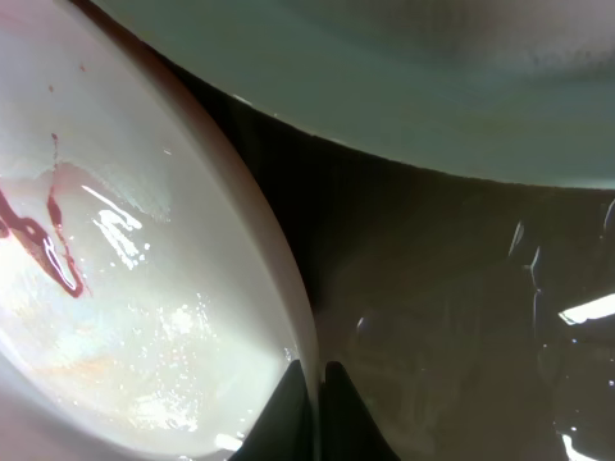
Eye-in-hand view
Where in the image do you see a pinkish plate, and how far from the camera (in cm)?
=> (89, 282), 13.2 centimeters
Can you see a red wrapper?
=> nope
